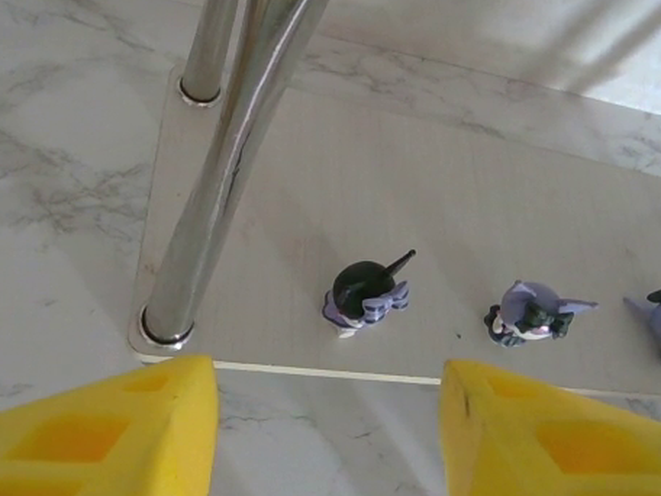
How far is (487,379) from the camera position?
0.272 ft

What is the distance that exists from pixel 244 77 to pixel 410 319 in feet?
0.872

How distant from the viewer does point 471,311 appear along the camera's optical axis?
382 mm

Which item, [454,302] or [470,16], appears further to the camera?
[470,16]

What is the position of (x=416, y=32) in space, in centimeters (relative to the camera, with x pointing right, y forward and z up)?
(8.3, 53.2, 20.6)

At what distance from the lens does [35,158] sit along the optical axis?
0.382 metres

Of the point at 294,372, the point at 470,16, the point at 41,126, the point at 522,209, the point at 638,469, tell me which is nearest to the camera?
the point at 638,469

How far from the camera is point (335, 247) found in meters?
0.363

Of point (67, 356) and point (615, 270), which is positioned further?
point (615, 270)

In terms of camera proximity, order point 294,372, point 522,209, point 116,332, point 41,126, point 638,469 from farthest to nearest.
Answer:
point 522,209 → point 41,126 → point 116,332 → point 294,372 → point 638,469

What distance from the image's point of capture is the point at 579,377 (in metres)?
0.391

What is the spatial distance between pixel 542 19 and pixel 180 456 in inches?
21.90

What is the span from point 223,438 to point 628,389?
0.278 meters

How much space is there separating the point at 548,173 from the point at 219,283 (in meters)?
0.291

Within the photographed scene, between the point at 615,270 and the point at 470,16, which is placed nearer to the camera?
the point at 615,270

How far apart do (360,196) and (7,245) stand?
228 mm

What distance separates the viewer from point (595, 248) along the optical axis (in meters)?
0.448

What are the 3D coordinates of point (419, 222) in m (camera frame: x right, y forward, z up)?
(0.062, 0.395, 0.018)

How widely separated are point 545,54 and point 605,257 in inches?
9.42

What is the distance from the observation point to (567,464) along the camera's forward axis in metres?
0.072

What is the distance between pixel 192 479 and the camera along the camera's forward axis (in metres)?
0.083

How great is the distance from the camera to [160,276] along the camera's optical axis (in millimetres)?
239

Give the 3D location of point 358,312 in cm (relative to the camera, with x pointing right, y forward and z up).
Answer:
(1.5, 30.4, -3.4)
